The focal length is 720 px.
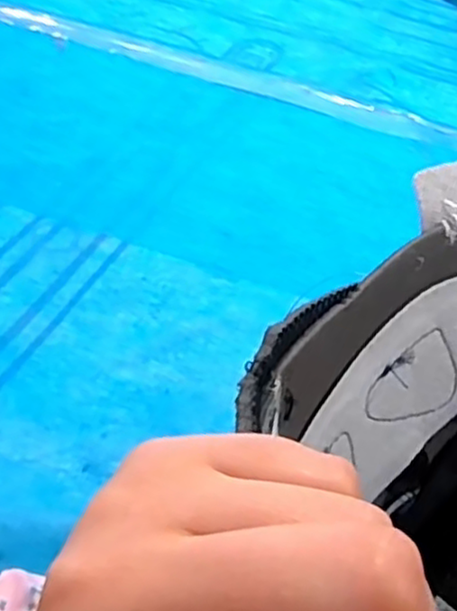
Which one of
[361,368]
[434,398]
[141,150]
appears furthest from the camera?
[141,150]

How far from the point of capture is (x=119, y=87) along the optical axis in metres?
0.74

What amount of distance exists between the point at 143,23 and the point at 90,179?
32.2 cm

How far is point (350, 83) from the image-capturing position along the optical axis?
2.594 ft

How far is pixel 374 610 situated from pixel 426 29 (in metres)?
0.95

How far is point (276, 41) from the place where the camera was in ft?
2.81

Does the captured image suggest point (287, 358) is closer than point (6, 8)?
Yes

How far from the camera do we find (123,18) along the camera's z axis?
88.3 cm

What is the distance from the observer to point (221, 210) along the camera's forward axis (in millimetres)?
627

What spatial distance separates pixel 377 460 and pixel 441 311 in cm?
5.7

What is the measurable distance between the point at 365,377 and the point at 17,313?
14.02 inches

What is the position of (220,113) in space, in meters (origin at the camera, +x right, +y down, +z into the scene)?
(-0.007, -0.192, 0.729)

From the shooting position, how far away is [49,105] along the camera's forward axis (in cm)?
72.3

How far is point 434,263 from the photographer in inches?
9.75

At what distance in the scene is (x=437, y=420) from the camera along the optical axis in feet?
0.84

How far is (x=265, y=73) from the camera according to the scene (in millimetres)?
804

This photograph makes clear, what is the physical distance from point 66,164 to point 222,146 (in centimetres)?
14.1

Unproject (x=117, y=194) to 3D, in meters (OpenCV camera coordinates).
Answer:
(-0.093, -0.094, 0.630)

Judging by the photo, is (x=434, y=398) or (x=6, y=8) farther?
(x=6, y=8)

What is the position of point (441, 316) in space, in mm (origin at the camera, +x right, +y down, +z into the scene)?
(76, 4, 249)

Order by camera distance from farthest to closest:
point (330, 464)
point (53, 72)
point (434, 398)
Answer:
point (53, 72)
point (434, 398)
point (330, 464)

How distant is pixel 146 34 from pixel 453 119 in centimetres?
36.5
